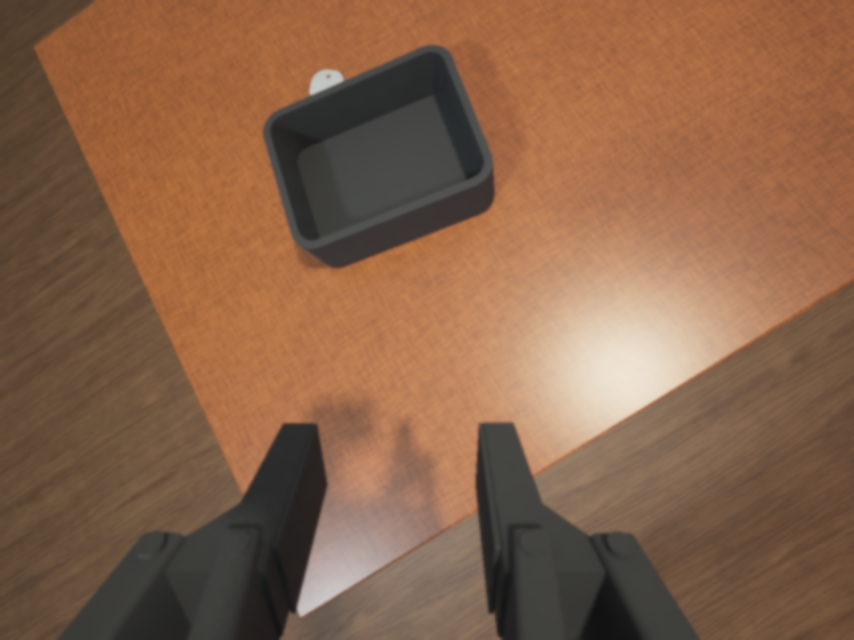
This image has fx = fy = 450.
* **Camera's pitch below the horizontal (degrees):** 76
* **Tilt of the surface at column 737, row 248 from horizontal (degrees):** 0
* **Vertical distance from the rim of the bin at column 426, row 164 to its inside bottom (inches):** 1.7
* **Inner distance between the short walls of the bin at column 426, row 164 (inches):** 5.1
